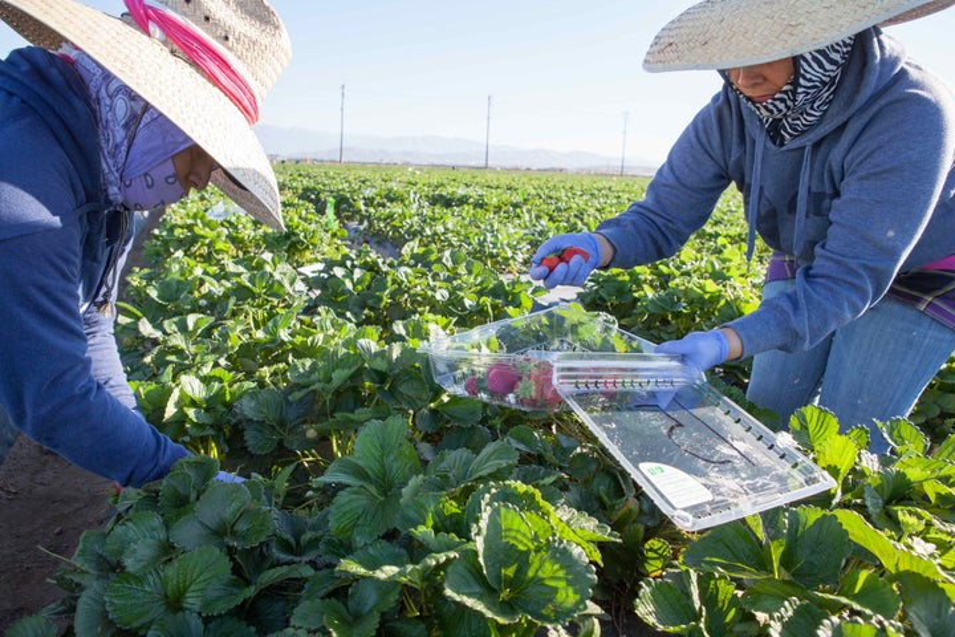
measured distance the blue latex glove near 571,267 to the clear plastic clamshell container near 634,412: 340 mm
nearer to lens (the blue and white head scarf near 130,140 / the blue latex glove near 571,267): The blue and white head scarf
